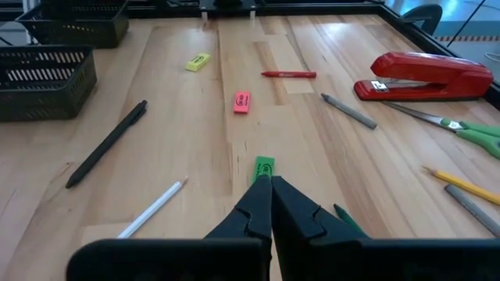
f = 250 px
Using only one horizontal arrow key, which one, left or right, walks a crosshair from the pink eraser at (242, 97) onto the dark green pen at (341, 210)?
Right.
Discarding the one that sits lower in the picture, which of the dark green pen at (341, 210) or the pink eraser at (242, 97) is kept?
The pink eraser.
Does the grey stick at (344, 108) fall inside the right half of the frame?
Yes.
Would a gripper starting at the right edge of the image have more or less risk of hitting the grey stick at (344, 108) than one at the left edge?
More.
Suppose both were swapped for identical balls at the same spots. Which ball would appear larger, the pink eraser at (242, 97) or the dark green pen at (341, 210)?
The dark green pen.
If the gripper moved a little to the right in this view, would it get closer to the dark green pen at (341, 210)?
Yes.
